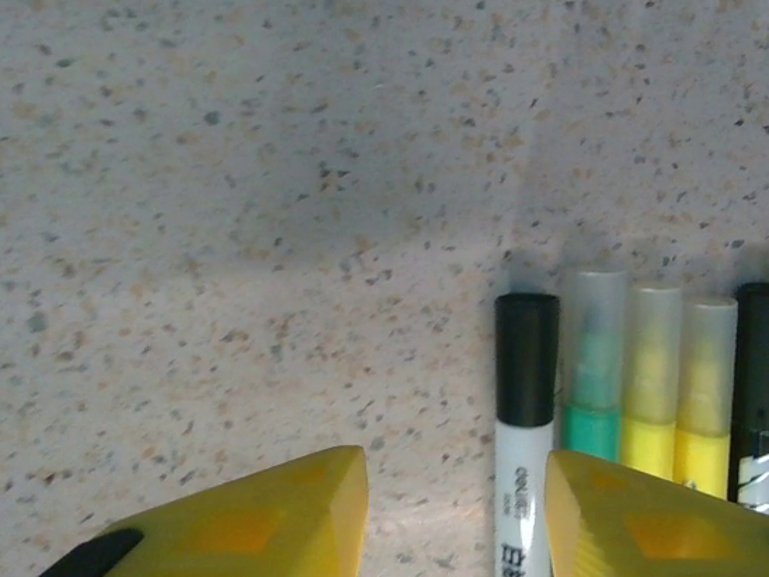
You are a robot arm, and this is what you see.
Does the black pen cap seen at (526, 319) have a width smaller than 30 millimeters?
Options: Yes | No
Yes
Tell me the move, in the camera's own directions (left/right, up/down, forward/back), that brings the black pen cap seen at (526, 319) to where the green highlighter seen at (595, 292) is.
Right by 17 millimeters, then up by 6 millimeters, then forward by 2 millimeters
